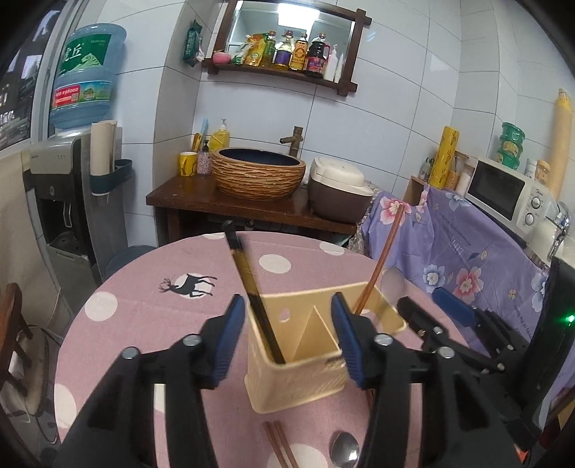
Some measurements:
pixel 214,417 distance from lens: 19.3 centimetres
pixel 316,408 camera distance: 22.9 centimetres
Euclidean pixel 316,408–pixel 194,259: 36.7 centimetres
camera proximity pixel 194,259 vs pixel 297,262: pixel 194,259
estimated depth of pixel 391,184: 119.6 centimetres
